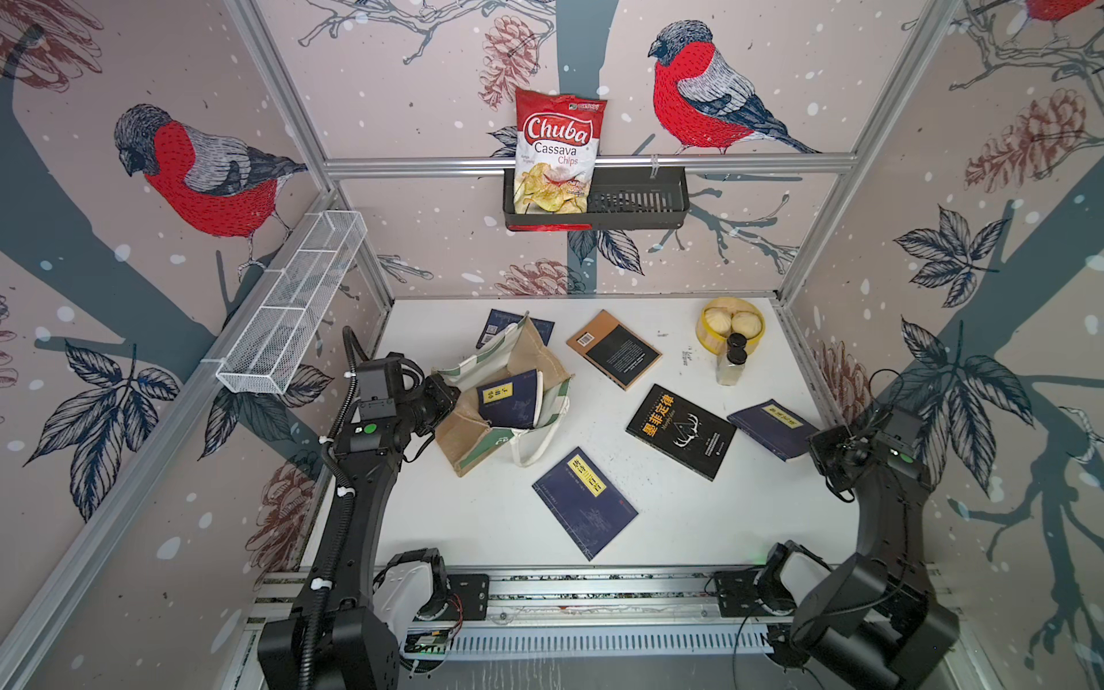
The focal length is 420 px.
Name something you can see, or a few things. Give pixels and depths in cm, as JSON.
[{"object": "black book with gold title", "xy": [700, 440], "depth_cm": 92.5}, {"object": "brown and black book", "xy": [604, 340], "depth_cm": 111.2}, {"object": "yellow bowl with buns", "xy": [718, 318], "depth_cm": 109.5}, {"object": "black wire basket shelf", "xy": [638, 198], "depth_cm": 95.8}, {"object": "aluminium base rail", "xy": [652, 613], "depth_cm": 73.2}, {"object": "red Chuba cassava chips bag", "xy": [557, 134], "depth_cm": 83.9}]
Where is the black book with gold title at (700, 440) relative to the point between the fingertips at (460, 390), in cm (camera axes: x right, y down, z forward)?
50.1, 12.8, 11.8
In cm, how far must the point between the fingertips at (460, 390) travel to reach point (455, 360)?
6.3
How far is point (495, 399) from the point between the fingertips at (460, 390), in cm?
16.8
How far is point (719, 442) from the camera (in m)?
0.923
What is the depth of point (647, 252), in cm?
117.6
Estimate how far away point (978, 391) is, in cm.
67.9
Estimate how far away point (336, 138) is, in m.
0.926
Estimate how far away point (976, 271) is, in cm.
67.7
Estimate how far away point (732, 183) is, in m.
1.011
